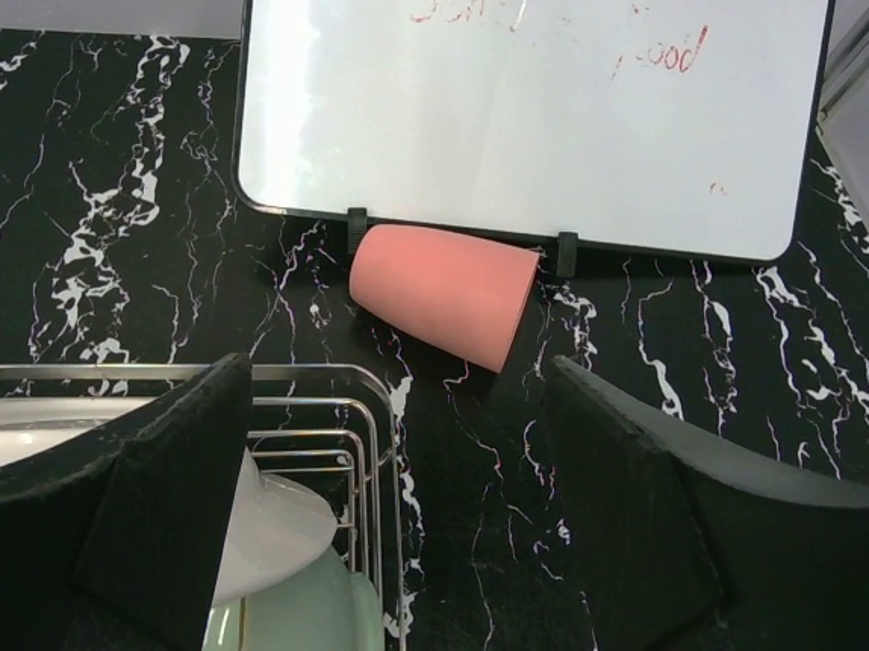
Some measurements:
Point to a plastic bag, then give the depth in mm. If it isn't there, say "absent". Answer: absent
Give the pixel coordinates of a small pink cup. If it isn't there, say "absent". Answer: [445, 292]
